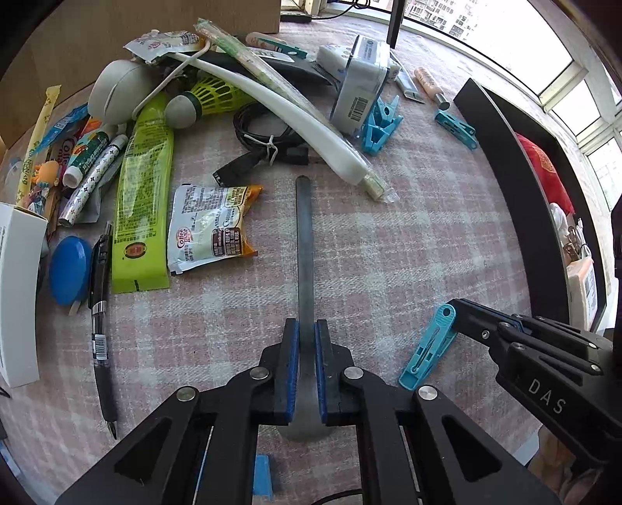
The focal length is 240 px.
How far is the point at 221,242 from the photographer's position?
0.12 metres

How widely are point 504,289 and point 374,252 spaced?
0.14 metres

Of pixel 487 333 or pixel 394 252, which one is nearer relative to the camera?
pixel 487 333

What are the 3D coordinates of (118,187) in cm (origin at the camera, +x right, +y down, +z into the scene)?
(-13.0, -5.2, 12.0)

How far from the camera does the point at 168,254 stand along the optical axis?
0.402 ft

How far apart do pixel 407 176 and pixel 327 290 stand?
0.11 metres

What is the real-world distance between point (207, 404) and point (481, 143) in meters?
0.32

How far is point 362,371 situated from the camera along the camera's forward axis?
0.253ft

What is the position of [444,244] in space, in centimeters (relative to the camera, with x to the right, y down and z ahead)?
(10.0, -1.4, 15.3)

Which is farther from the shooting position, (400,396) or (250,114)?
(250,114)

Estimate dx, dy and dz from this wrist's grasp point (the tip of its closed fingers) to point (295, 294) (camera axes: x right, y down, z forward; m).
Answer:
(-0.006, -0.018, 0.001)

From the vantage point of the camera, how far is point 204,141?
14.6cm

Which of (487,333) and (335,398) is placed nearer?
(335,398)

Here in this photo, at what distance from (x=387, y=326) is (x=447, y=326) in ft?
0.12

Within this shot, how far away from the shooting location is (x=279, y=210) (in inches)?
5.56

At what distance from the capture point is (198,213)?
0.406ft

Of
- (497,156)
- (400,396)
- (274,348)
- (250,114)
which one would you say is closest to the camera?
(400,396)

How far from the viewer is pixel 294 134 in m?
0.14

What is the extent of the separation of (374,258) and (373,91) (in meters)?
0.11

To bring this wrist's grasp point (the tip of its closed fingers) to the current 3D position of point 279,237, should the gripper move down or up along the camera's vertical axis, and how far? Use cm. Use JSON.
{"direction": "up", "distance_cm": 5.0}

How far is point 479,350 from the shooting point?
0.456ft

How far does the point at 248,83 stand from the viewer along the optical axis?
0.12 metres

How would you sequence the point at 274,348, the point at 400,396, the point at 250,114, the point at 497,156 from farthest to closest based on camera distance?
1. the point at 497,156
2. the point at 250,114
3. the point at 274,348
4. the point at 400,396

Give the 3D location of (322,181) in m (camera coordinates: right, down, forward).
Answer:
(0.010, -0.053, 0.150)

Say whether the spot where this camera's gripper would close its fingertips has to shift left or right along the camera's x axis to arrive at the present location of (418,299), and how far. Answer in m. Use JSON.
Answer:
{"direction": "right", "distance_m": 0.072}

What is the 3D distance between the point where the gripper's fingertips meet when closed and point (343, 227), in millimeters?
63

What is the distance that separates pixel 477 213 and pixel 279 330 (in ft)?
0.61
